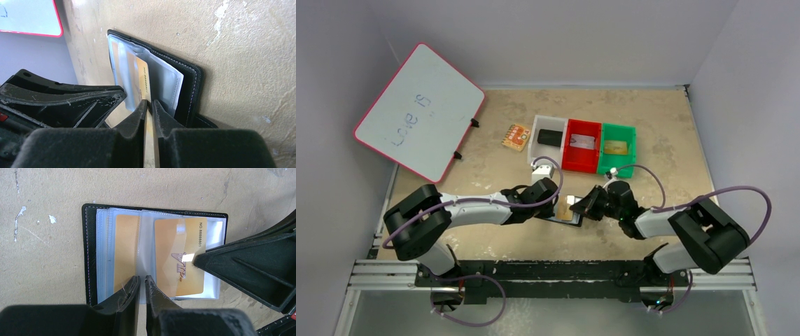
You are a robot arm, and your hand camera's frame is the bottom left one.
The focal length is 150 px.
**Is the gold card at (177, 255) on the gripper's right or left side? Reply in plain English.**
In this image, the gold card at (177, 255) sits on the gripper's right.

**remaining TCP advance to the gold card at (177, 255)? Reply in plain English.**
Measured along the approach axis, the fingertips are short of the gold card at (177, 255) by 0.023 meters.

